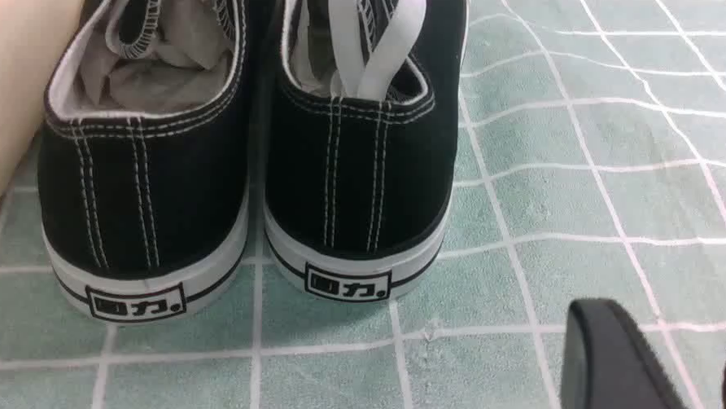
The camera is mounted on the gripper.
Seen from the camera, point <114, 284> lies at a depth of 22 cm.
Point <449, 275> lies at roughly 28 cm from the camera.
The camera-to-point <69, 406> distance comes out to 22 cm.
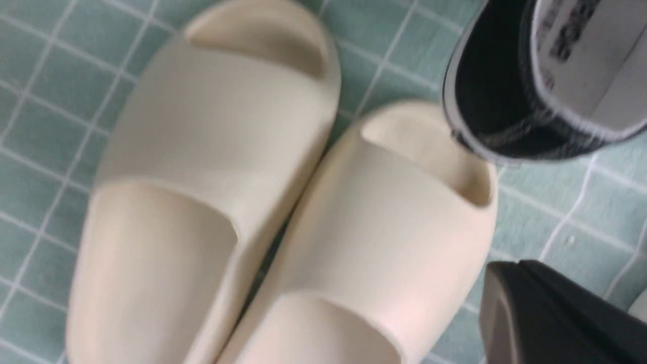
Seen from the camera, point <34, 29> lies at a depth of 29 cm.
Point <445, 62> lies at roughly 27 cm from the camera.
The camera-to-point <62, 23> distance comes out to 29 cm.
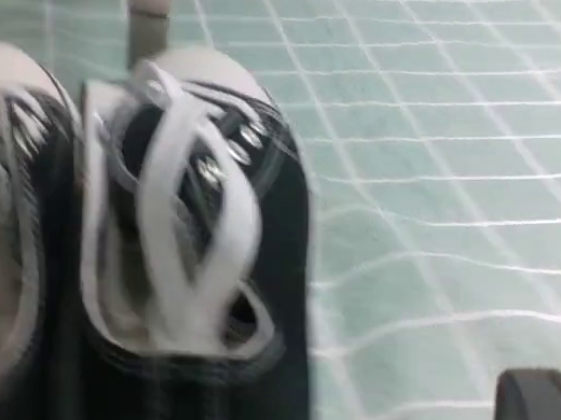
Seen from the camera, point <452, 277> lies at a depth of 41 cm.
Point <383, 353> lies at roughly 37 cm from the camera.
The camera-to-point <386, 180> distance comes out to 48 cm.
